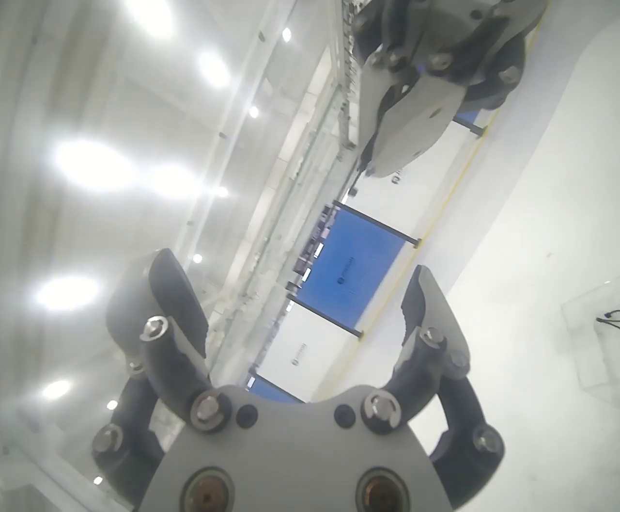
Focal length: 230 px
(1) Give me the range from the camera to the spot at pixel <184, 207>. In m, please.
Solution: 4.47 meters
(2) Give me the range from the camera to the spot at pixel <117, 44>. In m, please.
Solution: 2.67 meters
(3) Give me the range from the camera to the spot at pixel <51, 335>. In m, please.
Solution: 3.41 meters
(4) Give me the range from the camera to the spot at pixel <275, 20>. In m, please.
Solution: 4.01 meters
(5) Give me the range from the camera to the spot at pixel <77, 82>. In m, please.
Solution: 2.55 meters
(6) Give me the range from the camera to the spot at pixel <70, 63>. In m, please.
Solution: 2.42 meters
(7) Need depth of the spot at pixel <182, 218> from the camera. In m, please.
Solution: 4.54 meters
